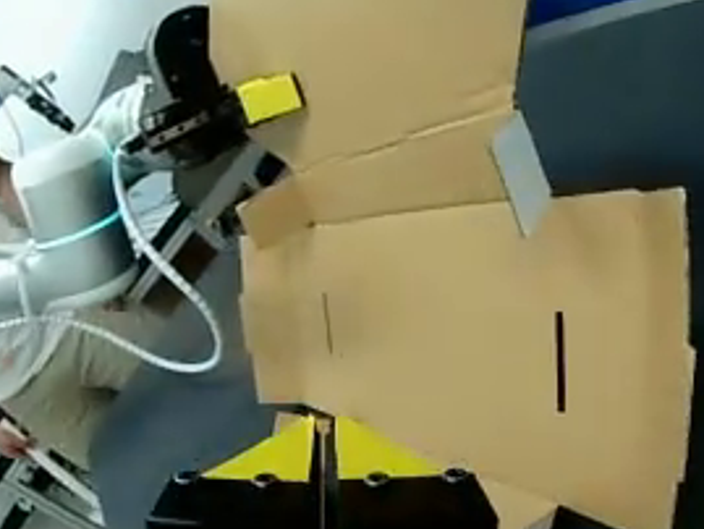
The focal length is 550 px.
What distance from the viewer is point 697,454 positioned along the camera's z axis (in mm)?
205

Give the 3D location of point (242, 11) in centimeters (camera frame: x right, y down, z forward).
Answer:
(-6.8, -15.7, 31.5)

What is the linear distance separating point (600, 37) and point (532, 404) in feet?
1.37

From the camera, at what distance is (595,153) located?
0.39 metres

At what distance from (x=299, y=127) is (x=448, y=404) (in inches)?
7.39

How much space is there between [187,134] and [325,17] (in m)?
0.16

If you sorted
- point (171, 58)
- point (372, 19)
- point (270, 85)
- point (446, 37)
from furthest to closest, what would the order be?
1. point (171, 58)
2. point (270, 85)
3. point (372, 19)
4. point (446, 37)

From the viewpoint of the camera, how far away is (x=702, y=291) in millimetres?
255

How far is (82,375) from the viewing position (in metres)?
1.07

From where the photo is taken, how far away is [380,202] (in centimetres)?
31.2

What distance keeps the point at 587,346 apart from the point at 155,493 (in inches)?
18.47

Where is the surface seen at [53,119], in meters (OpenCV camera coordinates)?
(-1.037, -0.495, 1.671)

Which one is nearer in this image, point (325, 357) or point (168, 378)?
point (325, 357)

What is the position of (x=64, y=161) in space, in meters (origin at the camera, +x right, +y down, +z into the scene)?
(-0.250, -0.087, 0.427)

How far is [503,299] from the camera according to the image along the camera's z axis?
0.25 metres

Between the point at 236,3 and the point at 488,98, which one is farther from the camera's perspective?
the point at 236,3

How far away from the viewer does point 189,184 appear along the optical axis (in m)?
1.72

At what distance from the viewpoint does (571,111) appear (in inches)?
17.59

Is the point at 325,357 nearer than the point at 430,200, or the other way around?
the point at 430,200

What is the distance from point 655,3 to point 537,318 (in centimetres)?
212.6

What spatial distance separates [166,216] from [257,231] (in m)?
1.21

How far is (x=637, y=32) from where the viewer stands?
44.5 cm

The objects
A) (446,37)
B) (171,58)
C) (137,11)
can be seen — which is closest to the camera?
(446,37)
